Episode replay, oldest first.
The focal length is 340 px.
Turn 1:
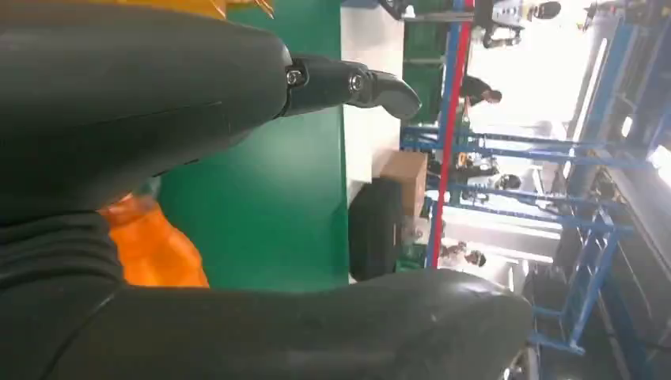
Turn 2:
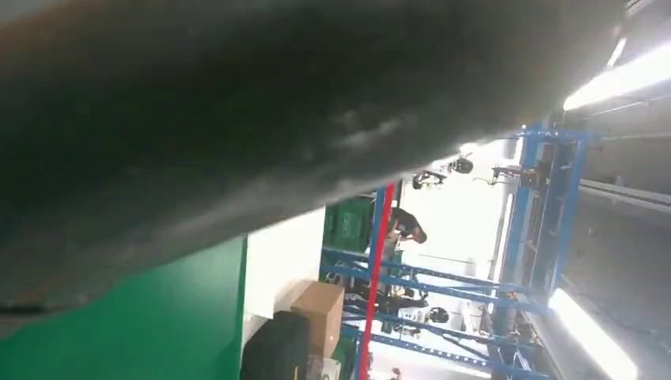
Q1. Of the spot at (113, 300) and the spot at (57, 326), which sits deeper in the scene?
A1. spot at (113, 300)

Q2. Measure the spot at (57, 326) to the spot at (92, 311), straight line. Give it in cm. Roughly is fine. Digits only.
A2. 4

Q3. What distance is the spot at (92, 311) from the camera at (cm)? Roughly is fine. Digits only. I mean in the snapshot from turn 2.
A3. 39

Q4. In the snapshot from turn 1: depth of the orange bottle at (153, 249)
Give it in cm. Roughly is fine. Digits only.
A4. 26

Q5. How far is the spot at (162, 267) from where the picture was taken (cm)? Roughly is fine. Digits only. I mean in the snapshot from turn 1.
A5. 26

